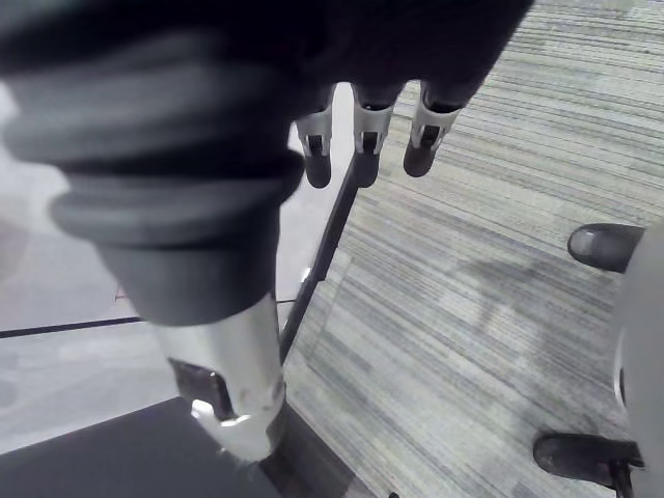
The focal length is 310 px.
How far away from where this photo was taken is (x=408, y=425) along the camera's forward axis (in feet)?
2.148

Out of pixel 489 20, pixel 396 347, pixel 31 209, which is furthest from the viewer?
pixel 396 347

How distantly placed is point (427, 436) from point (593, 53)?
2.443ft

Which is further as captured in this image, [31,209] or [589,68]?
[589,68]

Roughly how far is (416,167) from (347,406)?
0.704m

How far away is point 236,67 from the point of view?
0.044 m

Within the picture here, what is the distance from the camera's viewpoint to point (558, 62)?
1.742ft

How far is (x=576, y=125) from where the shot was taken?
1.687 feet

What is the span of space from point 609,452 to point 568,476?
7.4cm

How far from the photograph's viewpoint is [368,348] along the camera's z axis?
72.2 cm

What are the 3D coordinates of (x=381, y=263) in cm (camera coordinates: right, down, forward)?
(13.1, 0.6, 71.5)

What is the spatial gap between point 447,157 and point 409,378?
466 millimetres

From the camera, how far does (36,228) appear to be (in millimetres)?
364

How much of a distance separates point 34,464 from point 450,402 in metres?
0.700

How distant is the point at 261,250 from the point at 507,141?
0.657 metres

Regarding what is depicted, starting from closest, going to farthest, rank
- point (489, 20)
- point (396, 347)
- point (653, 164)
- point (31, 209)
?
point (489, 20)
point (31, 209)
point (653, 164)
point (396, 347)

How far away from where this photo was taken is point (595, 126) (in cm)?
50.0

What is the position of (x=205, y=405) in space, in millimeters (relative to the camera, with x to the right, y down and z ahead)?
(-24, 30, 64)

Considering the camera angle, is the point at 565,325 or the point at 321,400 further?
the point at 321,400

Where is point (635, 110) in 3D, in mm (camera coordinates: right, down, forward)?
(481, -231, 471)

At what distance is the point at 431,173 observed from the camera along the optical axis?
2.150ft

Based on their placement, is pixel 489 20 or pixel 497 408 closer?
pixel 489 20

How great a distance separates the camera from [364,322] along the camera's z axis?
0.734 metres
